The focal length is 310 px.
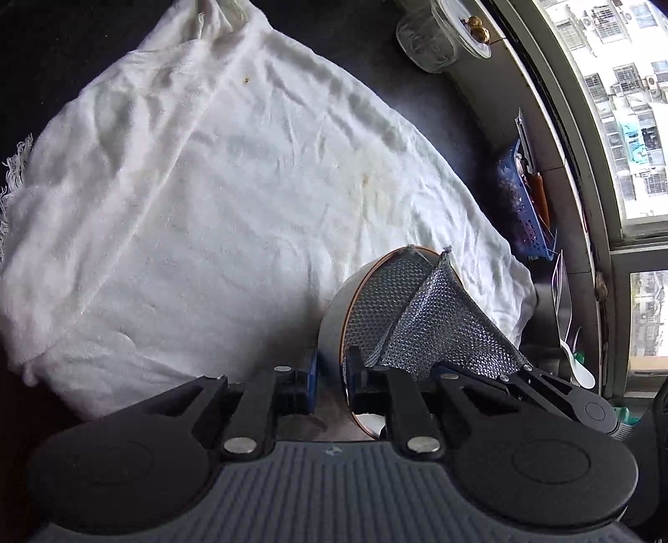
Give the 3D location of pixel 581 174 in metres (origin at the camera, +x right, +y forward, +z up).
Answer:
(0.399, 0.360, 0.167)

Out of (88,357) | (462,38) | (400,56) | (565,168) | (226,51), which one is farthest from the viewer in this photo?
(565,168)

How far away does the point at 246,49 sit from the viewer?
175 mm

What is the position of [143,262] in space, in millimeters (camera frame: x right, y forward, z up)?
(-99, 142, 9)

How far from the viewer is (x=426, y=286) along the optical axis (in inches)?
6.23

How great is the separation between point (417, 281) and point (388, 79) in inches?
9.24

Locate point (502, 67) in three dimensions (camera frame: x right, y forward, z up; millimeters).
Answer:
(227, 300, 281)

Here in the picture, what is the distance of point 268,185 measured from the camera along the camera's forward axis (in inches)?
7.42

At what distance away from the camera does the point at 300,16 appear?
21.2 centimetres

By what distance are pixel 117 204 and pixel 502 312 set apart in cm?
39.9

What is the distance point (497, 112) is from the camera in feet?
1.15

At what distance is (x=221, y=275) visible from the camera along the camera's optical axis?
0.552ft

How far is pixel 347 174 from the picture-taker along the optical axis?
0.23 metres

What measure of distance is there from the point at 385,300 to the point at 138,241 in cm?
13.2

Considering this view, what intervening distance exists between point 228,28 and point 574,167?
1.649 feet

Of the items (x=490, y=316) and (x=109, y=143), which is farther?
(x=490, y=316)

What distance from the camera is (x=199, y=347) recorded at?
0.519 ft

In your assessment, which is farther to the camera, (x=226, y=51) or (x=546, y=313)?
(x=546, y=313)

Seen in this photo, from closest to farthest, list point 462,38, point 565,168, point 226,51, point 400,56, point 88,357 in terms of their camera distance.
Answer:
point 88,357
point 226,51
point 462,38
point 400,56
point 565,168

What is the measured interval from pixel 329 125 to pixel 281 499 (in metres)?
0.23

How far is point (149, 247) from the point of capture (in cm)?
14.5

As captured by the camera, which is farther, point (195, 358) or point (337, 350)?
point (195, 358)

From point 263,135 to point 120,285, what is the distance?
0.419 feet
